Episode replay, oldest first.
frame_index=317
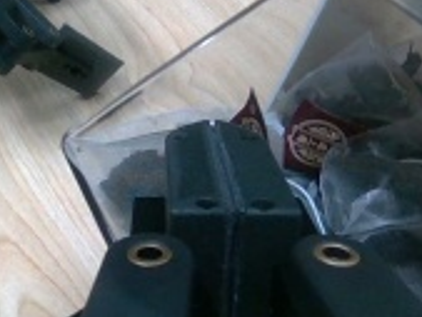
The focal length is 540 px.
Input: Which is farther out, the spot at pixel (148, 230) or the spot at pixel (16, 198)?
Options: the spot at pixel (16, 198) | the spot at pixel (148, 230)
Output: the spot at pixel (16, 198)
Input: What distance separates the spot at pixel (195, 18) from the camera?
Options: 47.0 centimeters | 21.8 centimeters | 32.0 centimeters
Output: 32.0 centimeters
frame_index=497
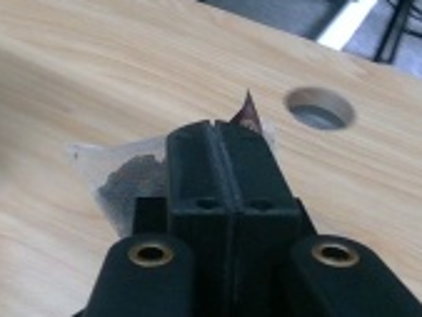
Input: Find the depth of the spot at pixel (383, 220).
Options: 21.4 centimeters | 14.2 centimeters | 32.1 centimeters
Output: 32.1 centimeters
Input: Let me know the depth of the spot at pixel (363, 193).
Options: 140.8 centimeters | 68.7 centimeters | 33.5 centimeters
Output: 33.5 centimeters
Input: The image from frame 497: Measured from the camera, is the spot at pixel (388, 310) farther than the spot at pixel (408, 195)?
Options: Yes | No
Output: No
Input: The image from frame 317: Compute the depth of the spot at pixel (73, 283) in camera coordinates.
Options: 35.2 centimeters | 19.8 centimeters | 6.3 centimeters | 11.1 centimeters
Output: 19.8 centimeters
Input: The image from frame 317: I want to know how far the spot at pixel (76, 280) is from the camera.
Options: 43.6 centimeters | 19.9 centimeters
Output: 19.9 centimeters
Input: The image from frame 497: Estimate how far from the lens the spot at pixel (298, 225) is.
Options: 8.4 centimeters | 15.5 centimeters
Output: 8.4 centimeters
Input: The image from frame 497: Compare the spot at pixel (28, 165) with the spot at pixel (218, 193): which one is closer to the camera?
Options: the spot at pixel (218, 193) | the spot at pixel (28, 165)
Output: the spot at pixel (218, 193)
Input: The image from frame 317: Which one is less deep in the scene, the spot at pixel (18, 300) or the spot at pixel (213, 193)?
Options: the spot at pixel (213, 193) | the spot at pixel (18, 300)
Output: the spot at pixel (213, 193)
